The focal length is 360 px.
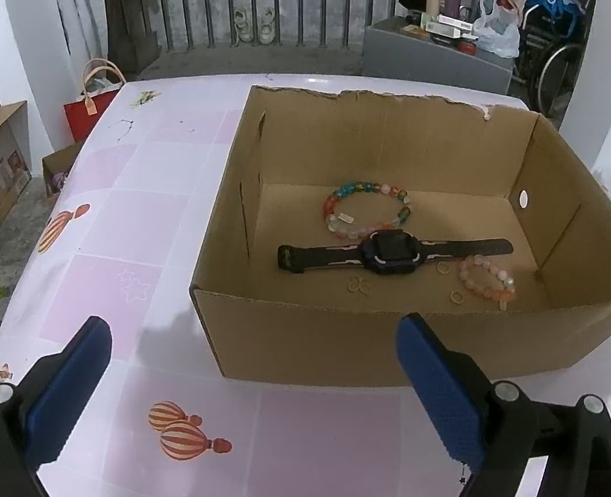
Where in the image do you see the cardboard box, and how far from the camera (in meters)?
(369, 346), 0.183 meters

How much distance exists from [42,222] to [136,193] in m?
0.866

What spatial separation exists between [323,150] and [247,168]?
4.08 inches

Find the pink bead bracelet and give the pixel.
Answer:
(488,281)

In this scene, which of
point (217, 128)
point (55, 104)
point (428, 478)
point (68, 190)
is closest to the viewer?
point (428, 478)

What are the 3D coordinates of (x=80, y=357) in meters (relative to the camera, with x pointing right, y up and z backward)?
(-0.057, -0.030, -0.077)

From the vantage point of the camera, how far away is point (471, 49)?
0.979m

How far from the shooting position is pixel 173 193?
358 millimetres

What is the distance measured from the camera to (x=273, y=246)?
32.1 centimetres

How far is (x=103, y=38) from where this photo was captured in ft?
3.375

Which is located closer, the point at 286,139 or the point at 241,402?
the point at 241,402

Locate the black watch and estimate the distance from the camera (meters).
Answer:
(392, 252), 0.304 meters

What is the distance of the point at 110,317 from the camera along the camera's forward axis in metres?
0.255

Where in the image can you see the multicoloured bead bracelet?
(365,210)

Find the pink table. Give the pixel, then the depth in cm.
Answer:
(137, 223), 32.5 cm

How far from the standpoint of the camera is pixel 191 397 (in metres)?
0.222

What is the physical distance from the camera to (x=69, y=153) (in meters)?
1.003

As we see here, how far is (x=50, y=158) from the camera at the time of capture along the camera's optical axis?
0.977 meters

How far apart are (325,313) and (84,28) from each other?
4.491 ft

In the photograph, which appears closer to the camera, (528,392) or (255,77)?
(528,392)

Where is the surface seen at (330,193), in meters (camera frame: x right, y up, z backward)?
(0.027, 0.057, -0.370)

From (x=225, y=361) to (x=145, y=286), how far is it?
114 millimetres
